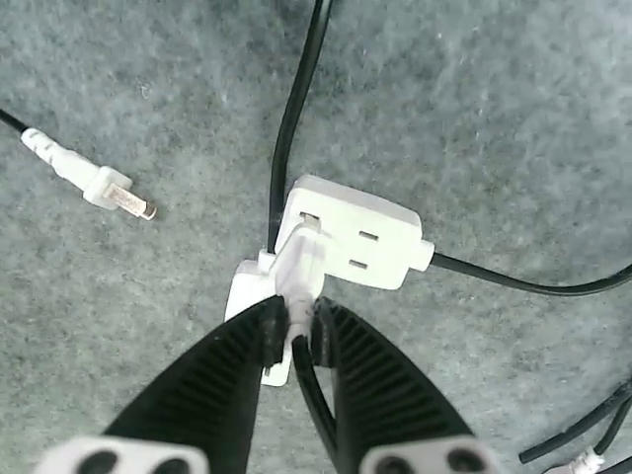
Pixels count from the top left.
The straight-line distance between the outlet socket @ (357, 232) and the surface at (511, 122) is 65 millimetres.
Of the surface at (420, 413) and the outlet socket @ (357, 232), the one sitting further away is the outlet socket @ (357, 232).
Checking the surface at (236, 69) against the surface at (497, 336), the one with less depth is the surface at (236, 69).
